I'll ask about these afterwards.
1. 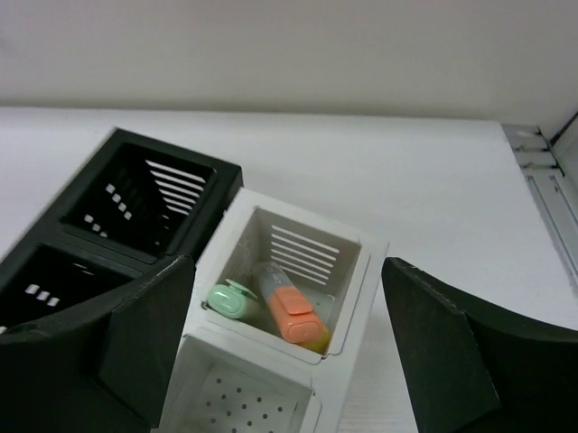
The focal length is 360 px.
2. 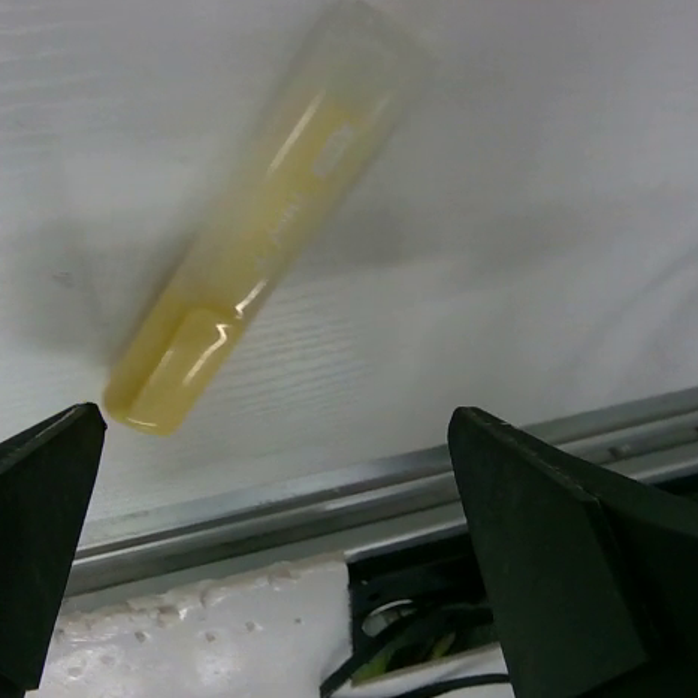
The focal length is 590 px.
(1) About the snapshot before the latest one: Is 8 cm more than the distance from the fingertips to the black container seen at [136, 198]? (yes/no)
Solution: No.
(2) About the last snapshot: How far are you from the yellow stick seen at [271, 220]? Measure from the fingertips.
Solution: ~4.9 cm.
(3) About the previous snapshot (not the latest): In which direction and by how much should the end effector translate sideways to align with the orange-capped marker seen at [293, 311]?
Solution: Right: 0.4 cm.
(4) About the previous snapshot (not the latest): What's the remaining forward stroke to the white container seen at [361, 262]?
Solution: ~3.9 cm.
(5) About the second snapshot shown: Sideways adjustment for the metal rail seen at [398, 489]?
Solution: Right: 4.7 cm.
